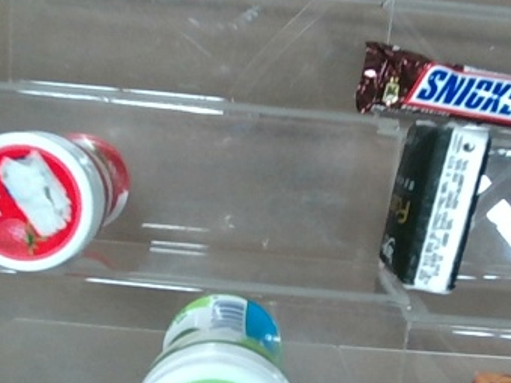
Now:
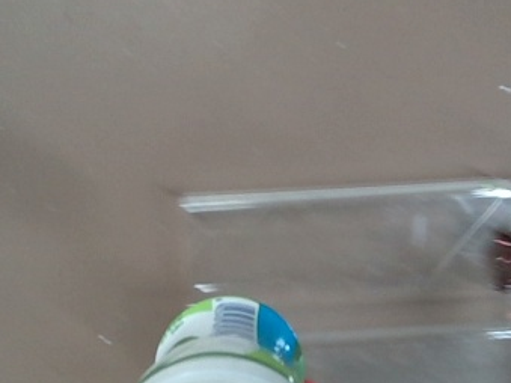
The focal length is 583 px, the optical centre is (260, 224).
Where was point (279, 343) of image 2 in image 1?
moved
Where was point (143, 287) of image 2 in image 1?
out of view
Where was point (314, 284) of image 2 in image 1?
[163, 84]
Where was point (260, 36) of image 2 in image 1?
out of view
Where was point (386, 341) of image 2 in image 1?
[236, 164]
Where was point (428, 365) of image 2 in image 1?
[279, 201]
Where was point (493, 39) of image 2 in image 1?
out of view
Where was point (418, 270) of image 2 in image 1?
[282, 88]
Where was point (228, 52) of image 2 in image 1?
out of view
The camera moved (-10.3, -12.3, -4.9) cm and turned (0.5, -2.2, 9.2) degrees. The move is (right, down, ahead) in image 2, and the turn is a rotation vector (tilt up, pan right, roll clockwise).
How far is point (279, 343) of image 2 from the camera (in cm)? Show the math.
Same point in image 1: it moved, so can't triangulate
Depth ≈ 18.1 cm
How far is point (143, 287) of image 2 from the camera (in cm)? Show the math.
Same point in image 1: out of view, so can't triangulate
Depth ≈ 43.2 cm
